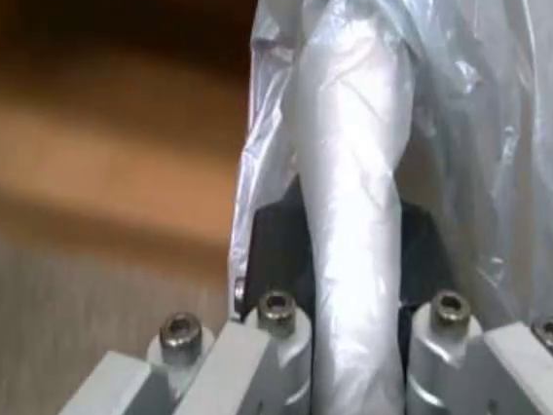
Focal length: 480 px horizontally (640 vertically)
> Which of these is closer to the viewer: the spot at pixel x=15, y=328 or the spot at pixel x=41, y=54?
spot at pixel x=15, y=328
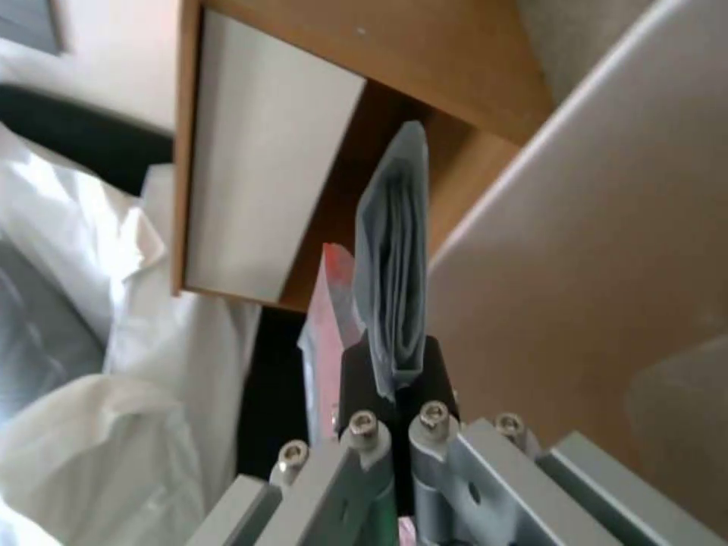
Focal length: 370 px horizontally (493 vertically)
> Which of these is closer to the viewer: the spot at pixel x=384, y=118 or the spot at pixel x=369, y=75?
spot at pixel x=369, y=75
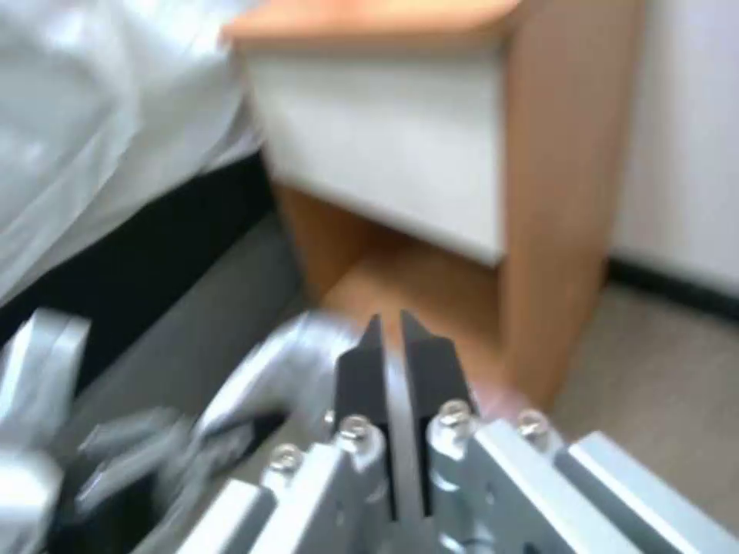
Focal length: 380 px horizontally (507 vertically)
> Which of these is closer to the viewer: the spot at pixel x=198, y=208 or the spot at pixel x=317, y=238?
spot at pixel x=198, y=208
